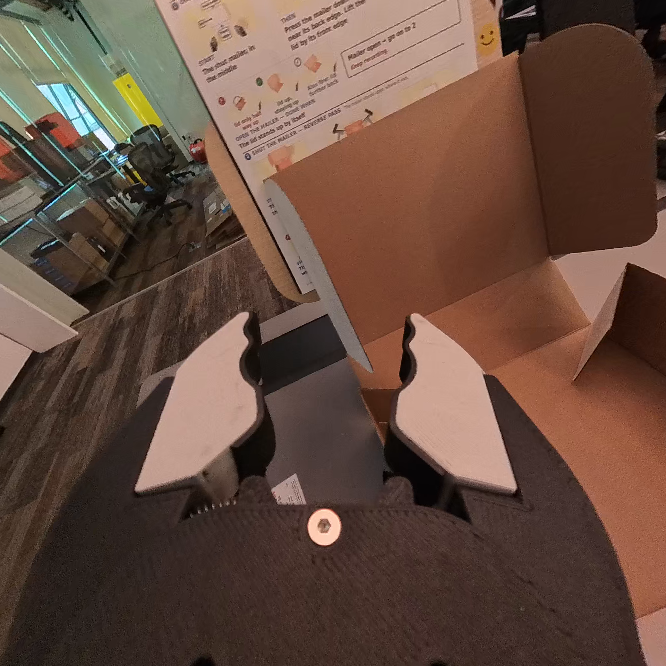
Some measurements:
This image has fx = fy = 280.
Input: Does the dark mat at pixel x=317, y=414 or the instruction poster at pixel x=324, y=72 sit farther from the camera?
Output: The dark mat.
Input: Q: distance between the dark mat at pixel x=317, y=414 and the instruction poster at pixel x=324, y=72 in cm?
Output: 40.9cm.
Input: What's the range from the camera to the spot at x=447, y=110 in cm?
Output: 30.4cm.
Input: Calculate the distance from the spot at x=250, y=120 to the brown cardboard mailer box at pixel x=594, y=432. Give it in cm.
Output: 48.6cm.
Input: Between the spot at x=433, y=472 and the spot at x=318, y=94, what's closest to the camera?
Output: The spot at x=433, y=472.
